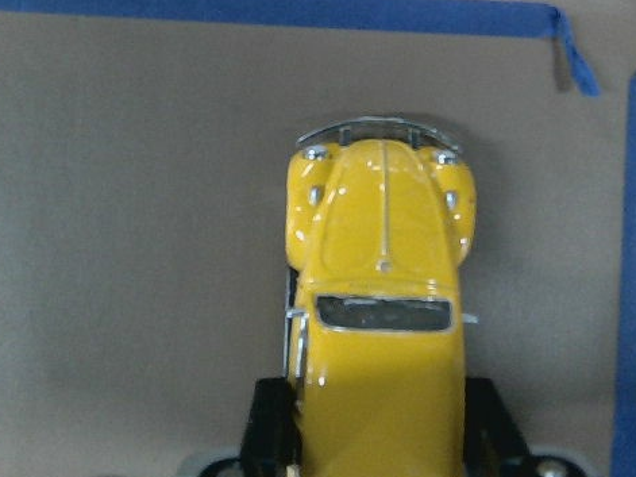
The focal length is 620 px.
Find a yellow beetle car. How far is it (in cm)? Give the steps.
Location: (380, 189)
Edges: (287, 310), (463, 314)
Size in the image = √((463 - 287)² + (314 - 310)²) = 176 px
Actual size ≈ 4.0 cm
Distance = focal length × actual size / size in the image = 620 × 4.0 / 176 = 14.1 cm
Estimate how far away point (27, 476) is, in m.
0.18
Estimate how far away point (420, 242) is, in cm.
14.5
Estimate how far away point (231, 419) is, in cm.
18.0
